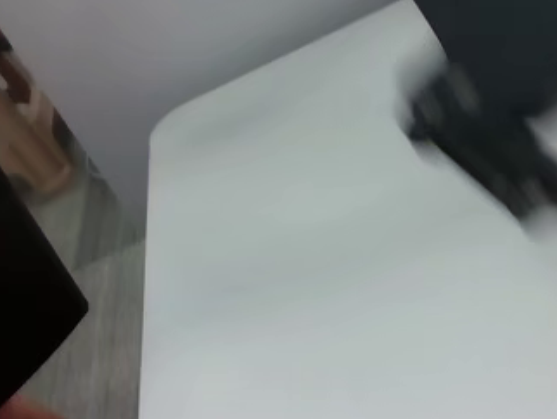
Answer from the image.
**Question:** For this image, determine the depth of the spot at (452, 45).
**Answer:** It's roughly 34.0 centimeters from the lens.

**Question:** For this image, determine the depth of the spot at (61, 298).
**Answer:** It's roughly 79.1 centimeters from the lens.

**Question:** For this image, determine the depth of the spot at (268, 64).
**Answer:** It's roughly 71.6 centimeters from the lens.

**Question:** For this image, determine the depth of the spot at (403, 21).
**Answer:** It's roughly 67.0 centimeters from the lens.

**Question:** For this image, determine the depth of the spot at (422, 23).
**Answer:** It's roughly 65.6 centimeters from the lens.

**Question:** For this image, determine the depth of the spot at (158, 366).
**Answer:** It's roughly 50.8 centimeters from the lens.

